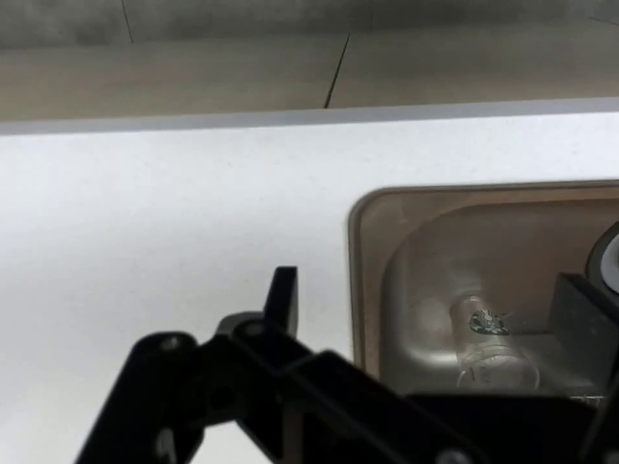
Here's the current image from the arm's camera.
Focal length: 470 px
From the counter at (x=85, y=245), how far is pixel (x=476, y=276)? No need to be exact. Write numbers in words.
Four hundred eighty-six millimetres.
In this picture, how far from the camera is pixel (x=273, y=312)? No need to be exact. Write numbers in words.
One hundred twenty-seven millimetres.
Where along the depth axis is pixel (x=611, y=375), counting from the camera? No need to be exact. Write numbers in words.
One hundred twenty-four millimetres.
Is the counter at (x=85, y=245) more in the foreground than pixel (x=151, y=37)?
Yep.
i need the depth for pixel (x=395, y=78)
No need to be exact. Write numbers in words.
Five hundred fifty millimetres.
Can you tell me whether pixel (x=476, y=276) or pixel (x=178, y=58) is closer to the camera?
Pixel (x=476, y=276).
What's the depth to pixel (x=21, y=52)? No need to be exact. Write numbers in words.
One thousand one hundred fifty-seven millimetres.
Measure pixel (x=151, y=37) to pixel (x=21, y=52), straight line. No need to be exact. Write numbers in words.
Two hundred ninety-eight millimetres.
